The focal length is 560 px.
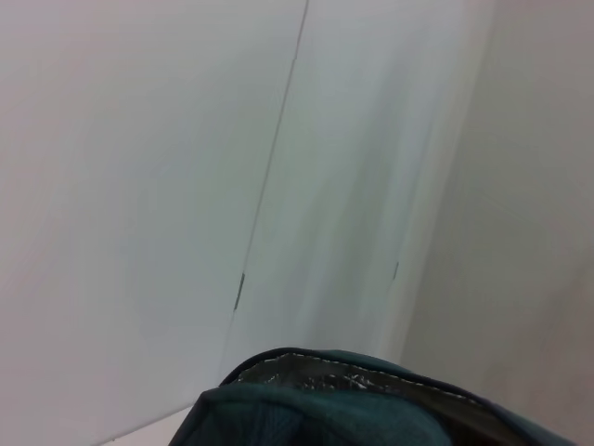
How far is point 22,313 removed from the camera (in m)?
0.380

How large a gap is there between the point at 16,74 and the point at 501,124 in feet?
4.530

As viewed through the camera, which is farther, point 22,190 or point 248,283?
point 248,283

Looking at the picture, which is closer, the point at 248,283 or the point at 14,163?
the point at 14,163

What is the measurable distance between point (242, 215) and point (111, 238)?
18.6 centimetres

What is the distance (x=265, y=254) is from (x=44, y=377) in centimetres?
30.8

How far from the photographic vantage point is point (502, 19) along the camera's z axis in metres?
1.503

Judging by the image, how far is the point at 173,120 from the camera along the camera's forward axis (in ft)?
1.508

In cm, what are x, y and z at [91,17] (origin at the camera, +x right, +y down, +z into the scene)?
(-12.8, -13.4, 36.6)

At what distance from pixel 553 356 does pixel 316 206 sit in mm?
993

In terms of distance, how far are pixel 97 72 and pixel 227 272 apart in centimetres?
27.7

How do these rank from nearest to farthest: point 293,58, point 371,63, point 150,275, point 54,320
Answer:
point 54,320
point 150,275
point 293,58
point 371,63

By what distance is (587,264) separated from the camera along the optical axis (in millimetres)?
1427

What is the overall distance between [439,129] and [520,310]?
0.547 metres

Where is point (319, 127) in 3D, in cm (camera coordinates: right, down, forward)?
(3.6, -12.3, 71.1)

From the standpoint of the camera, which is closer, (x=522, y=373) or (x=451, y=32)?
(x=451, y=32)

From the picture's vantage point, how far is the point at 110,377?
47.9cm

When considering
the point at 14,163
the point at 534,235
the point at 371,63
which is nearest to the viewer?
the point at 14,163

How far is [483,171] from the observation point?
1515 millimetres

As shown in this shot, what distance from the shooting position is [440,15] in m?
1.049

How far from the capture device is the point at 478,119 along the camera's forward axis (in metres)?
1.522

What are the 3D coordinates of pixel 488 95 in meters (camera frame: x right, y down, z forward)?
(0.524, -0.347, 1.513)

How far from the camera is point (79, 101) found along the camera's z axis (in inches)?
14.73
